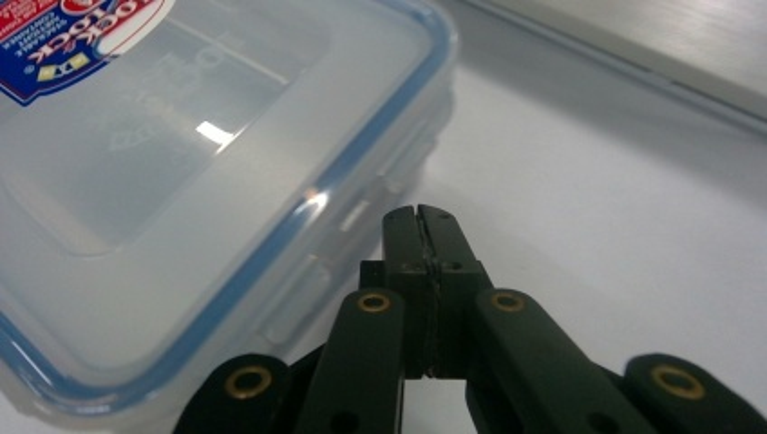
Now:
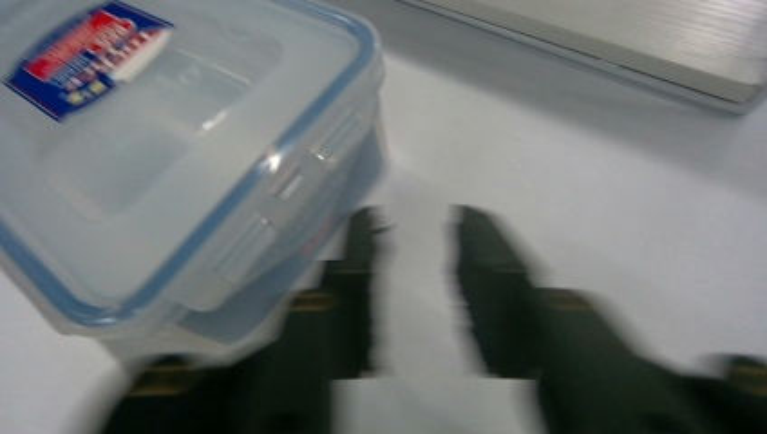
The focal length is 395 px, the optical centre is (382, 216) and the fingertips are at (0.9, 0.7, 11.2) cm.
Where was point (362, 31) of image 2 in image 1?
[435, 20]
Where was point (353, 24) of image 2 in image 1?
[424, 11]
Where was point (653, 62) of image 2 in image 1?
[712, 81]
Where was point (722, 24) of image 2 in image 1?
out of view
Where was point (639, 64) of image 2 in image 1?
[695, 81]
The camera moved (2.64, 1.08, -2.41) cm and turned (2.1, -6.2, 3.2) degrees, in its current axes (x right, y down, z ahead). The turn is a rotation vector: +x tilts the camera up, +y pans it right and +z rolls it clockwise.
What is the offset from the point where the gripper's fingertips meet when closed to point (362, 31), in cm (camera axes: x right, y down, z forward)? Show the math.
Same point in image 1: (435, 20)
Lens distortion: small
With the camera's turn undone = (435, 20) rotated by (-2.1, 6.2, -3.2) degrees = (467, 30)
Parallax in x = 467 - 362 = 105 px
Pixels from centre = 467 - 382 = 85 px
Depth = (focal length · move right - pixels from centre · move ahead) / parallax = (395 · 2.64 - 85 · (-2.41)) / 105 = (1042.8 - (-204.85)) / 105 = 1247.65 / 105 = 11.9 cm
Right of the camera = (x - centre x) · depth / focal length = (362 - 382) · 11.9 / 395 = -0.6 cm
Down from the camera = (y - centre y) · depth / focal length = (31 - 216) · 11.9 / 395 = -5.6 cm
Offset = (right, down, depth) - fingertips = (-0.6, -5.6, 11.9) - (0.9, 0.7, 11.2) = (-1.5, -6.3, 0.7) cm
Would closing now pinch that exact spot? no
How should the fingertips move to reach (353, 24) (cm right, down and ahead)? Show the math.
Same point in image 1: (424, 11)
Lens distortion: small
With the camera's turn undone = (424, 11) rotated by (-2.1, 6.2, -3.2) degrees = (456, 23)
Parallax in x = 456 - 353 = 103 px
Pixels from centre = 456 - 382 = 74 px
Depth = (focal length · move right - pixels from centre · move ahead) / parallax = (395 · 2.64 - 74 · (-2.41)) / 103 = (1042.8 - (-178.34)) / 103 = 1221.14 / 103 = 11.9 cm
Right of the camera = (x - centre x) · depth / focal length = (353 - 382) · 11.9 / 395 = -0.9 cm
Down from the camera = (y - centre y) · depth / focal length = (24 - 216) · 11.9 / 395 = -5.8 cm
Offset = (right, down, depth) - fingertips = (-0.9, -5.8, 11.9) - (0.9, 0.7, 11.2) = (-1.8, -6.5, 0.7) cm
Would closing now pinch that exact spot? no
